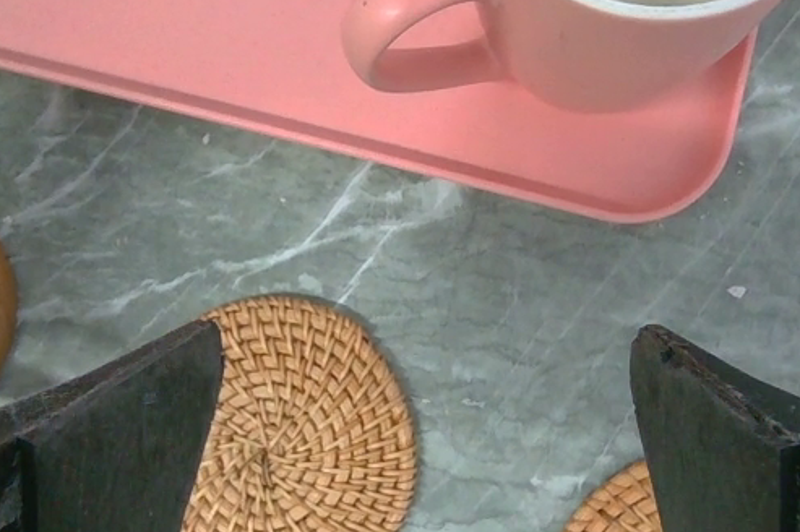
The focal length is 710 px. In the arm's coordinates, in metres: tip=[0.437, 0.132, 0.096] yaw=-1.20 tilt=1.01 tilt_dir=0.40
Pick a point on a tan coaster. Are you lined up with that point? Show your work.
Tan coaster: at (299, 505)
Where the gripper would land if lowered vertically: (448, 342)
Offset right in the image ≈ -0.047 m
Offset up in the image ≈ -0.052 m
Image right, in the arm's axes = (cos(yaw), sin(yaw)) = (cos(-1.20), sin(-1.20)) = (0.362, -0.932)
Image up, in the arm's axes = (-sin(yaw), cos(yaw)) = (0.932, 0.362)
Move = offset right · image right + offset up · image up = -0.047 · (0.362, -0.932) + (-0.052) · (0.932, 0.362) = (-0.065, 0.025) m
Goal = tip + move = (0.437, 0.132) + (-0.065, 0.025) = (0.372, 0.157) m
Length of the move = √((-0.065)² + 0.025²) = 0.070 m
Lined up (within 0.02 m)? 0.070 ≥ 0.02, so no
